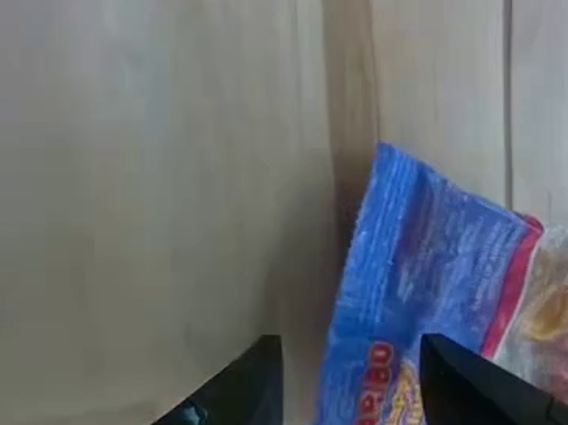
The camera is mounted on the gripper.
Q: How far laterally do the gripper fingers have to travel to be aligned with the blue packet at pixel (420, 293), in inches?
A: Right by 0.5 in
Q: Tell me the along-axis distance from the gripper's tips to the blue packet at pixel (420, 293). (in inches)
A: 0.3 in
